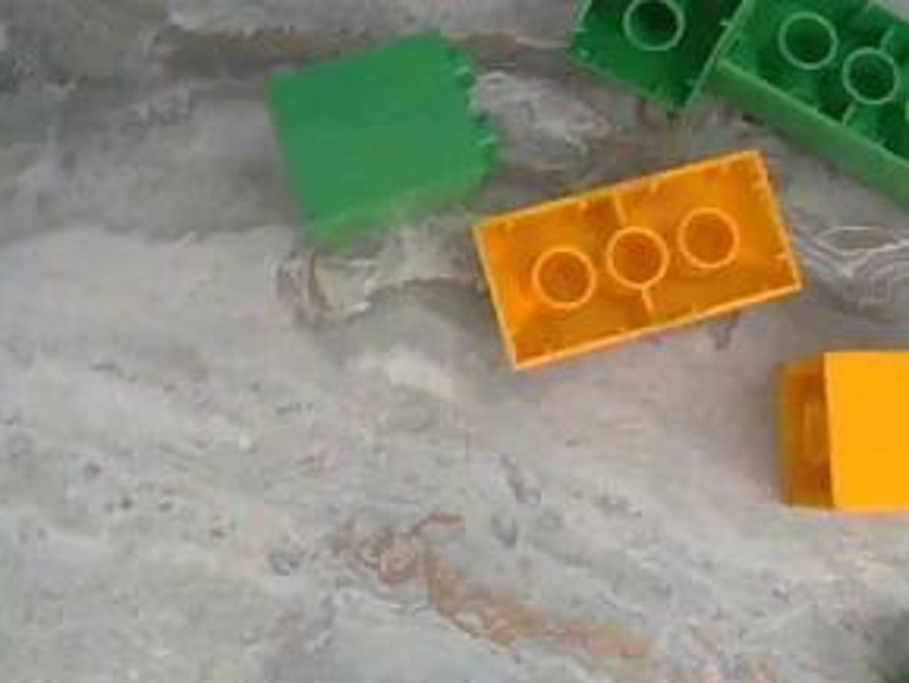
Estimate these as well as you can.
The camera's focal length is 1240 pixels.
Input: Which way, left or right in the camera view, would the small green brick seen at (385, 140) need to slide to close the horizontal gap with the orange block seen at (602, 265)? Return JSON.
Output: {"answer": "right"}
Input: From the camera's perspective, is 'to the left of the orange block seen at (602, 265)' a wrong description of where the small green brick seen at (385, 140) is? Return JSON.
Output: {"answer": "no"}
